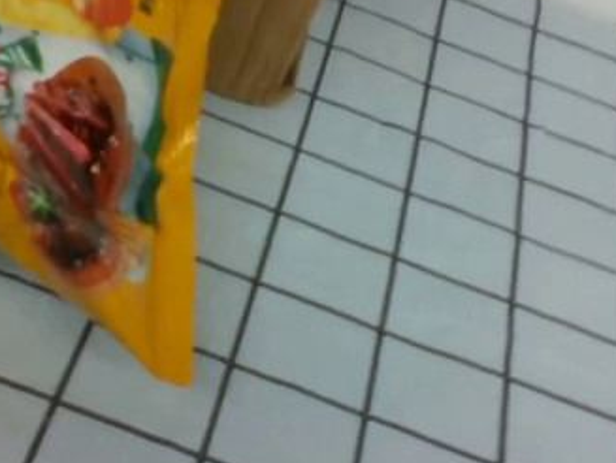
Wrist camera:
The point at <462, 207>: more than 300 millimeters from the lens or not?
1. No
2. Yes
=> 2
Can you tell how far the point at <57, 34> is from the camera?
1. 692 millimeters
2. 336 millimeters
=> 2
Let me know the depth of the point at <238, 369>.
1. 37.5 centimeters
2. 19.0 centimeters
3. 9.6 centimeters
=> 1
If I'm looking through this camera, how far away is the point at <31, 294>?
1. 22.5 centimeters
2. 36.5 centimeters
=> 2
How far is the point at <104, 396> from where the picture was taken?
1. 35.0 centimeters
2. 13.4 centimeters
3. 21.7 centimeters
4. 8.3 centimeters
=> 1
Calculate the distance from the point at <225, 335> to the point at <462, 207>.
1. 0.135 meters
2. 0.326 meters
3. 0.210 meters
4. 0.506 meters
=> 1
